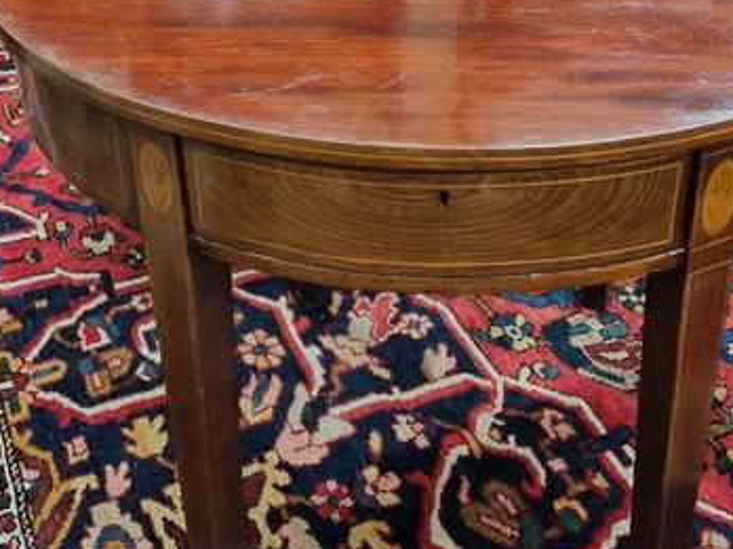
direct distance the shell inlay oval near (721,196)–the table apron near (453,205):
25 centimetres
